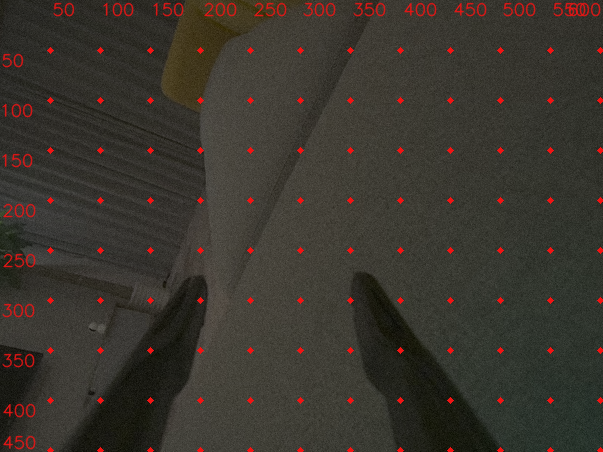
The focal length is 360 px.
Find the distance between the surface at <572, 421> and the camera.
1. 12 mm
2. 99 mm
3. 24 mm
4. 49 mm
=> 2. 99 mm
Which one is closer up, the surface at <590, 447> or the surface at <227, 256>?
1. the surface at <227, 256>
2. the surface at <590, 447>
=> 2. the surface at <590, 447>
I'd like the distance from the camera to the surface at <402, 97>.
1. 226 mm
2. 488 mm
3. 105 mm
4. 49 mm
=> 1. 226 mm
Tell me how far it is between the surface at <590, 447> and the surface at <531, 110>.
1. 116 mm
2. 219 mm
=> 1. 116 mm
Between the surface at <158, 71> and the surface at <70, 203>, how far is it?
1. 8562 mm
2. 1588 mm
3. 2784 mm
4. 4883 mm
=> 2. 1588 mm
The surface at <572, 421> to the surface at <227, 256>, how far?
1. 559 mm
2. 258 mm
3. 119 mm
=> 1. 559 mm
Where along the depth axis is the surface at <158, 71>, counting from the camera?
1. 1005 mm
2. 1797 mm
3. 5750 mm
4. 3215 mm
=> 4. 3215 mm
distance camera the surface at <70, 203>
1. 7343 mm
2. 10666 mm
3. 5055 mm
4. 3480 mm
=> 4. 3480 mm
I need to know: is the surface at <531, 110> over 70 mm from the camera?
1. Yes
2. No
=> 1. Yes
